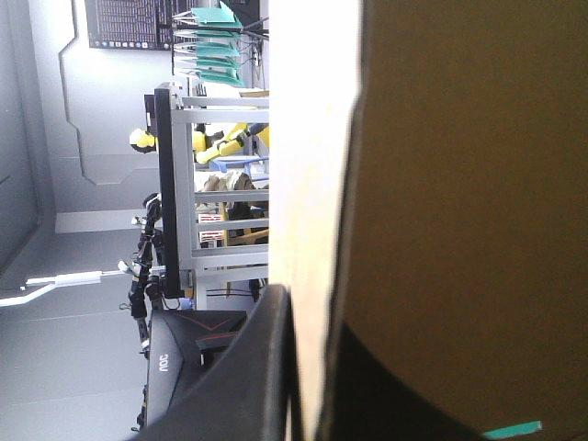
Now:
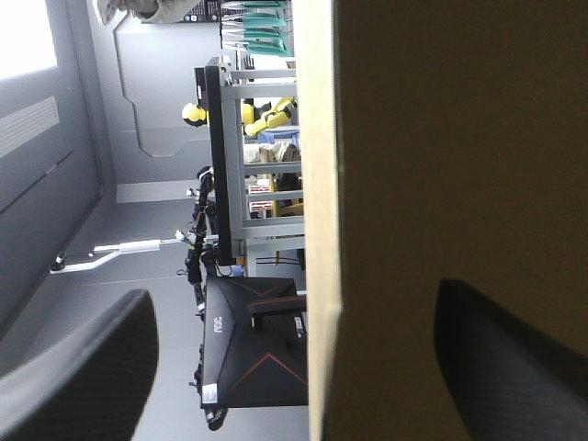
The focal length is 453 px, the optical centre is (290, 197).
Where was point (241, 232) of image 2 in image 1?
[189, 263]
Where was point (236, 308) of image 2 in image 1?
[184, 344]
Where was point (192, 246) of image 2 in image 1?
[136, 278]
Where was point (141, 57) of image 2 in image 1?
[87, 82]
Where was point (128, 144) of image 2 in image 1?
[70, 171]
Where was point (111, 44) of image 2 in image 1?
[56, 67]
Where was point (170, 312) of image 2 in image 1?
[110, 350]
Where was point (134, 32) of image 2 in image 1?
[81, 56]
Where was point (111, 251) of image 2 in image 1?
[46, 283]
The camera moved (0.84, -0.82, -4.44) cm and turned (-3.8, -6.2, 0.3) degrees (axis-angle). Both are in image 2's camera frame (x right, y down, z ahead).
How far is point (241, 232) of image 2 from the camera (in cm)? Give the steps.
Same point in image 1: (189, 263)
Lens distortion: small
With the camera's turn undone = (189, 263) rotated by (3.8, 6.2, -0.3) degrees = (240, 232)
Disparity in x = 240 - 241 = -1 px, too small to triangulate
Estimated depth ≈ 210.2 cm
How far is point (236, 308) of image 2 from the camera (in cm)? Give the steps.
Same point in image 1: (184, 344)
Lens distortion: small
With the camera's turn undone = (184, 344) rotated by (3.8, 6.2, -0.3) degrees = (237, 309)
Disparity in x = 237 - 236 = 1 px, too small to triangulate
Estimated depth ≈ 192.2 cm
